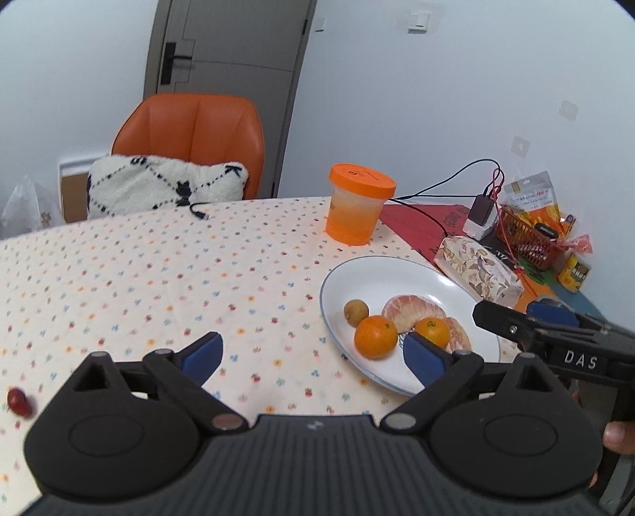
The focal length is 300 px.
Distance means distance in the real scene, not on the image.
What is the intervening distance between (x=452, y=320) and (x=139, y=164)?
794 mm

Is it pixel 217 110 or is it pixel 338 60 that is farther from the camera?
pixel 338 60

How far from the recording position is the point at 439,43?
0.771 metres

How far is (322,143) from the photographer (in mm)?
1461

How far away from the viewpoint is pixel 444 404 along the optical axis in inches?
2.57

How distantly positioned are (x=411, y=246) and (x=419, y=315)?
0.213m

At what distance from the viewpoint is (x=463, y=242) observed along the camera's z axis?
42.2 centimetres

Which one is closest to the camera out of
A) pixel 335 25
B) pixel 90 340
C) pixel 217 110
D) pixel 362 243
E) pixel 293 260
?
pixel 90 340

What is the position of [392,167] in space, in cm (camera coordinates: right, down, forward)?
(31.0, -39.3, 111.5)

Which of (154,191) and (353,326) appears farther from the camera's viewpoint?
(154,191)

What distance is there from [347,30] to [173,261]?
144.0cm

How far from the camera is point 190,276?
1.063 ft

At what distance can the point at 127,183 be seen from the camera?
64.9 cm

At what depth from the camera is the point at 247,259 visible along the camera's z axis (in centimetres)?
37.6

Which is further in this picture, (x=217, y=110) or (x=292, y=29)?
(x=292, y=29)

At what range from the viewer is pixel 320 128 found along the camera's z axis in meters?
1.453

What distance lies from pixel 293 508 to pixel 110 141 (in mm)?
1719

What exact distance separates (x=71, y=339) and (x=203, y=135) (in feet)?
2.495

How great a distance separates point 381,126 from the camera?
111.3 cm

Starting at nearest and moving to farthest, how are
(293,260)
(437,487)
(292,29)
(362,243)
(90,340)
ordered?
(437,487), (90,340), (293,260), (362,243), (292,29)

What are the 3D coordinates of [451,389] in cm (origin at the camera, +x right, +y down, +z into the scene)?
(3.8, 3.5, 7.2)

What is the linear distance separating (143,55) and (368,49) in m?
1.108

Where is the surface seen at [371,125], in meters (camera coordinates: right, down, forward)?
(0.244, -0.604, 1.157)
